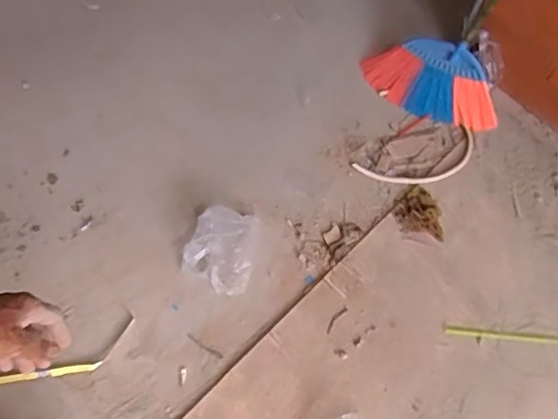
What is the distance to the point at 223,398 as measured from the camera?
1193 millimetres

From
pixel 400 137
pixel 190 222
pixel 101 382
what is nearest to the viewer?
pixel 101 382

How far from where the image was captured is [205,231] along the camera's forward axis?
1252 millimetres

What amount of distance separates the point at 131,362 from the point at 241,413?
24.9 centimetres

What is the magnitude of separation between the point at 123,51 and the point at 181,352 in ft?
2.63

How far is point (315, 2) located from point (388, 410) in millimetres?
1103

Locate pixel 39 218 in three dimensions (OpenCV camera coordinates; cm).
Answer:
(-54.7, 2.1, 132.1)

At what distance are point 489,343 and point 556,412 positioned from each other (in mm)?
183

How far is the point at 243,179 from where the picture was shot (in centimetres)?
137.3

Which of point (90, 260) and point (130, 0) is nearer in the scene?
point (90, 260)

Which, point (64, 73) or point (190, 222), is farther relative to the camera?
point (64, 73)

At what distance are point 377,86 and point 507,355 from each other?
0.72 meters

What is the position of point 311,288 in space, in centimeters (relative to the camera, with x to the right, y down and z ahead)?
(7.1, 17.4, 128.6)

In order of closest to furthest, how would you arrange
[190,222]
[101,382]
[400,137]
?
[101,382], [190,222], [400,137]

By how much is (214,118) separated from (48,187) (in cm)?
42.5

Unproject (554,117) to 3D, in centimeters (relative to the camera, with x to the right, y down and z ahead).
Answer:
(69.4, -23.3, 147.7)

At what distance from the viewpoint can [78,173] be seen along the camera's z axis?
1.36 meters

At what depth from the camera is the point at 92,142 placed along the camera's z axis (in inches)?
55.20

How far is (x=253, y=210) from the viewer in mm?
1350

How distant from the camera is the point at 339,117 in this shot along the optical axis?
1.47 meters

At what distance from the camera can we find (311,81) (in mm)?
1515

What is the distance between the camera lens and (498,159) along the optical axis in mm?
1434

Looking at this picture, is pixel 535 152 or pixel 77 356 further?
pixel 535 152
